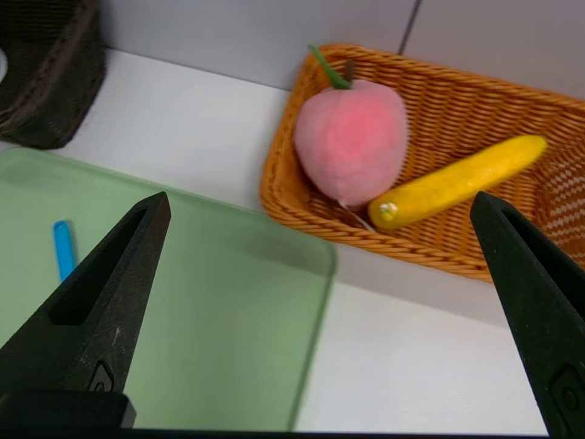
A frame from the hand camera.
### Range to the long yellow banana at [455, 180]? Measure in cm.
37.3

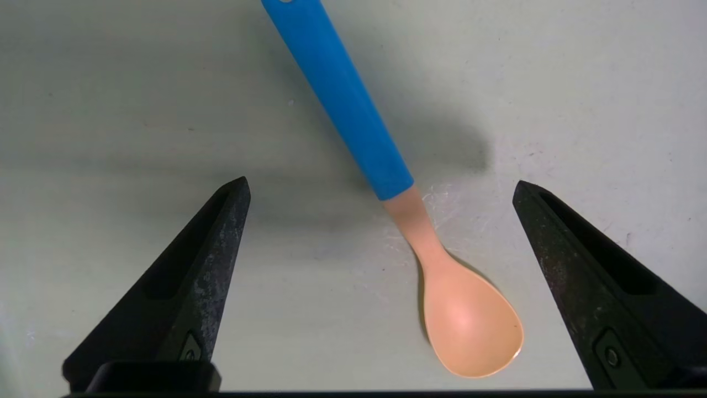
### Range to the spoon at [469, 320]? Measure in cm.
15.8

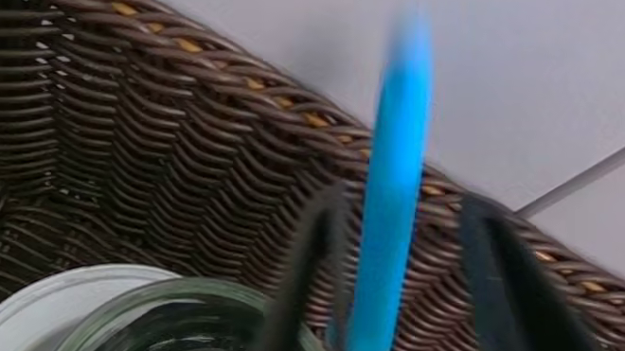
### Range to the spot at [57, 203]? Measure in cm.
24.0

